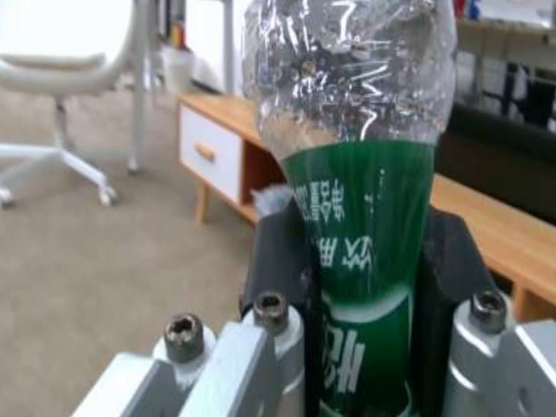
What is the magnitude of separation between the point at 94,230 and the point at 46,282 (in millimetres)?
325

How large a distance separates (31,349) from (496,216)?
46.40 inches

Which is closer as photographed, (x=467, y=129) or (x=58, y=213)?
(x=467, y=129)

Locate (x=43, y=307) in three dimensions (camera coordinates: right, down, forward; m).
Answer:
(-0.655, 0.211, 1.284)

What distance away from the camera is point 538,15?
1.846m

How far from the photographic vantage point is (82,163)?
1.975 metres

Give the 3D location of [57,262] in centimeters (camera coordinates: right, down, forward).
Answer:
(-71.3, 13.4, 148.3)

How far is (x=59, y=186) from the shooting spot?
1.988m

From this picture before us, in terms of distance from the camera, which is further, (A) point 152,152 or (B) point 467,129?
(A) point 152,152

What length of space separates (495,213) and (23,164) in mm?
1822

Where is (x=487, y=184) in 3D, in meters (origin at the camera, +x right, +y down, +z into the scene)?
(0.576, -0.049, 1.159)

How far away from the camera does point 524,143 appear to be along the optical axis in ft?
3.516

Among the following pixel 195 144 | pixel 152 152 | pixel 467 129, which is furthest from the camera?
pixel 152 152

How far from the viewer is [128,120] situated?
9.982 ft

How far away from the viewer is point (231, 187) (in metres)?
1.593

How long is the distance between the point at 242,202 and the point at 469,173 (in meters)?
0.758

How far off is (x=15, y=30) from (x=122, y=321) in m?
1.048

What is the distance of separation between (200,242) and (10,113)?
1.840 m

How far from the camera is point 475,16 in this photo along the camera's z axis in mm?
2138

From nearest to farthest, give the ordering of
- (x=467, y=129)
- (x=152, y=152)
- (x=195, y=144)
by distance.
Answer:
1. (x=467, y=129)
2. (x=195, y=144)
3. (x=152, y=152)

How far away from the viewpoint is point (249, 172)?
1559 mm

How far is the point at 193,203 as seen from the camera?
2.003m

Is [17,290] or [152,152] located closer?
[17,290]
